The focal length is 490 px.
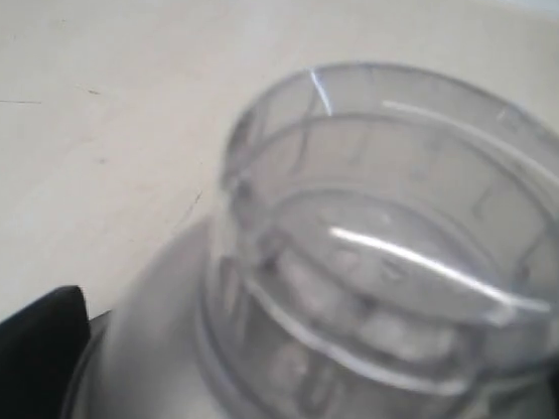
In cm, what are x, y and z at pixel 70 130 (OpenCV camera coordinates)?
(-15.5, -5.9, 36.8)

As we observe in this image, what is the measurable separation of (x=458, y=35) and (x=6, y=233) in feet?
1.742

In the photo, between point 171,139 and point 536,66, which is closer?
point 171,139

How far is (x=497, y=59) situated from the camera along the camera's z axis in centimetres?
56.4

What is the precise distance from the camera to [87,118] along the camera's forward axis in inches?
15.00

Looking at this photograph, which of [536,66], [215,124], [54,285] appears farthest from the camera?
[536,66]

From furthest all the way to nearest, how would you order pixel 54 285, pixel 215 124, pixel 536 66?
pixel 536 66 > pixel 215 124 > pixel 54 285

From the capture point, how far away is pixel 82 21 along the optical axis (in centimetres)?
48.0

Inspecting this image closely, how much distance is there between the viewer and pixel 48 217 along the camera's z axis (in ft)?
1.021

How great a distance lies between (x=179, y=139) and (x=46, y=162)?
0.308 ft

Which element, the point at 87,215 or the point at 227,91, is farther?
the point at 227,91

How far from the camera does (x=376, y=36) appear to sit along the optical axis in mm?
557

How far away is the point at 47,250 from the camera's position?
0.295 meters

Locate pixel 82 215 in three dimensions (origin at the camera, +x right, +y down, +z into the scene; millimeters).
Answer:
(-125, 3, 316)

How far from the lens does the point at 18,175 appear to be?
331mm

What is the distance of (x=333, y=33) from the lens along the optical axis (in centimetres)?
54.6

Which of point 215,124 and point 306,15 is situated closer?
point 215,124

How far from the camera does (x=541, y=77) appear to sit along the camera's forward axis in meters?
0.551

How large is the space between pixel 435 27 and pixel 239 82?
0.294m

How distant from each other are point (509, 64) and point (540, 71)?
0.037 metres

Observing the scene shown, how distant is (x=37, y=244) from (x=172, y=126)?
0.458 feet

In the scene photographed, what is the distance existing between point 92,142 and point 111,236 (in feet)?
0.301

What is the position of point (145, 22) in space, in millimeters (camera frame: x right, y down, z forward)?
(-135, -189, 497)
